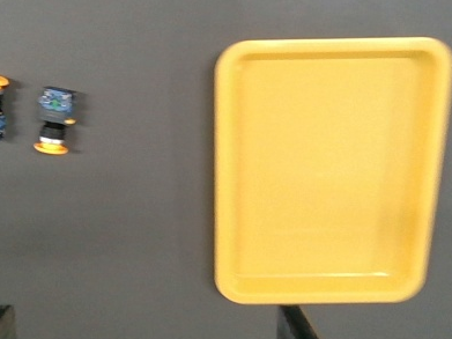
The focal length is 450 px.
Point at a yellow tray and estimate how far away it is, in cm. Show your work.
Location: (332, 126)
Edge pixels: (215, 171), (439, 171)
Size in pixels = 439 - 215 = 224 px
Actual size: about 27.0 cm
Distance = focal length * actual size / size in pixels = 450 * 27.0 / 224 = 54.2 cm
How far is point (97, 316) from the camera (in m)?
0.63
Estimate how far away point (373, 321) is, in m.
0.62
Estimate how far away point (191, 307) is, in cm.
62.4
